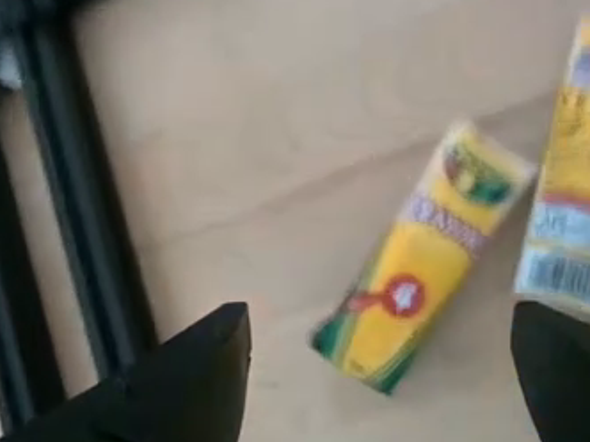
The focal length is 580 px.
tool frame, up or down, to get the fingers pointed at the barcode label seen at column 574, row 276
Down.
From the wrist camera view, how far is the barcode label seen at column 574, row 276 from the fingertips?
~9.8 centimetres.
